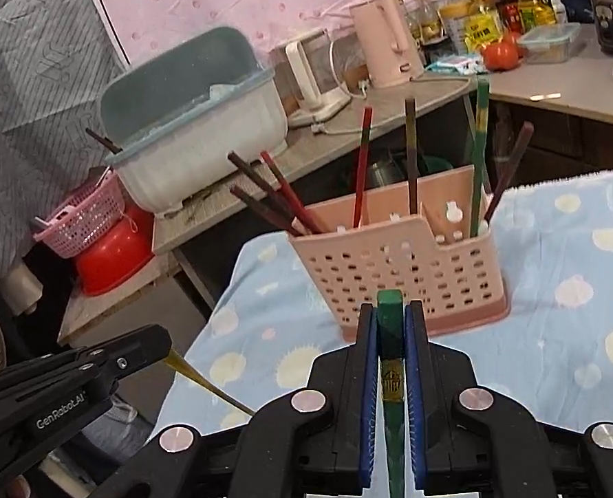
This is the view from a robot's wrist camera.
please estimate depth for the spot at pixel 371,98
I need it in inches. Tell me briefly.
About 40.9 inches from the camera.
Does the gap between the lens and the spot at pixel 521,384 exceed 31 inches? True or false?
false
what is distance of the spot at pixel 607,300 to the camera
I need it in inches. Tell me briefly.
About 13.4 inches from the camera.
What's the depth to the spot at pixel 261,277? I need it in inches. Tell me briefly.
It's roughly 25.8 inches from the lens.
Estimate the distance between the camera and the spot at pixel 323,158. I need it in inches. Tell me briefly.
I'd say 32.7 inches.
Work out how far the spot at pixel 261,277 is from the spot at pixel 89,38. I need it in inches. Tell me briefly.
roughly 31.5 inches
